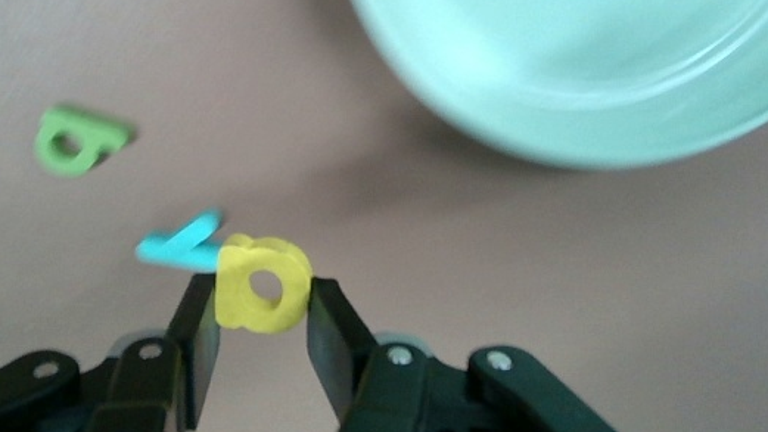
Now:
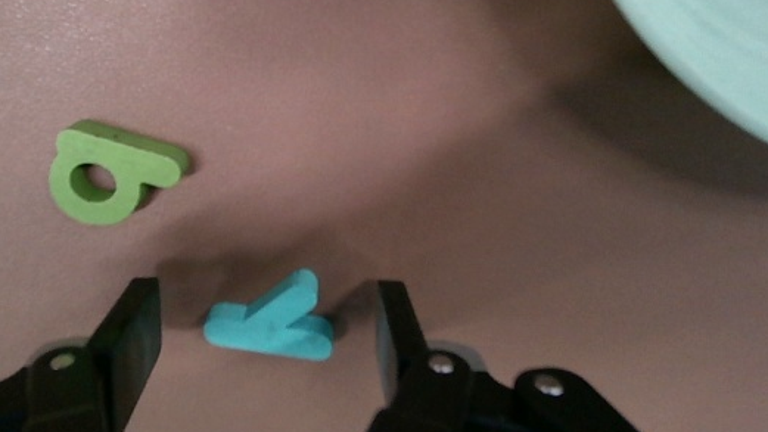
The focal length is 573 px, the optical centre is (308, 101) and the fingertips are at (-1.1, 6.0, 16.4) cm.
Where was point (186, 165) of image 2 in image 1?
[129, 136]
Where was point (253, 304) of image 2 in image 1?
[170, 232]
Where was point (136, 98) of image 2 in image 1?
[97, 88]
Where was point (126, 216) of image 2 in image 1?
[85, 171]
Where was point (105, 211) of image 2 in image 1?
[71, 167]
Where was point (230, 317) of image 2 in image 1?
[154, 242]
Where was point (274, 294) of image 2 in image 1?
[185, 226]
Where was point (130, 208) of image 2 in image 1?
[88, 165]
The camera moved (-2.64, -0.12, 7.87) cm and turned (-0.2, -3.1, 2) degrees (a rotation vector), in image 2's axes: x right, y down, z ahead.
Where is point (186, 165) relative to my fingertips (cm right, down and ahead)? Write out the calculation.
Same point in image 1: (129, 136)
Lens distortion: small
Corrected for the turn = (129, 136) rotated by (0.2, 3.1, -2) degrees = (164, 139)
Shift in y = 139 − 165 = -26 px
Pixels from centre = 139 − 101 = 38 px
Depth = (focal length × move down − pixels from centre × move ahead) / shift = (573 × (-0.12) − 38 × 7.87) / (-26) = (-68.76 − 299.06) / (-26) = -367.82 / (-26) = 14.1 cm
Right of the camera = (x − centre x) × depth / focal length = (186 − 308) × 14.1 / 573 = -3.0 cm
Down from the camera = (y − centre y) × depth / focal length = (165 − 101) × 14.1 / 573 = 1.6 cm
Offset = (right, down, depth) − fingertips = (-3.0, 1.6, 14.1) − (-1.1, 6.0, 16.4) = (-1.9, -4.4, -2.3) cm
Between the fingers? no
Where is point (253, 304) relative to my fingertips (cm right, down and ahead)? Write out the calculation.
Same point in image 1: (170, 232)
Lens distortion: small
Corrected for the turn = (170, 232) rotated by (0.2, 3.1, -2) degrees = (207, 233)
Shift in y = 233 − 304 = -71 px
Pixels from centre = 233 − 101 = 132 px
Depth = (focal length × move down − pixels from centre × move ahead) / shift = (573 × (-0.12) − 132 × 7.87) / (-71) = (-68.76 − 1038.84) / (-71) = -1107.6 / (-71) = 15.6 cm
Right of the camera = (x − centre x) × depth / focal length = (253 − 308) × 15.6 / 573 = -1.5 cm
Down from the camera = (y − centre y) × depth / focal length = (304 − 101) × 15.6 / 573 = 5.5 cm
Offset = (right, down, depth) − fingertips = (-1.5, 5.5, 15.6) − (-1.1, 6.0, 16.4) = (-0.4, -0.5, -0.8) cm
Between the fingers? yes
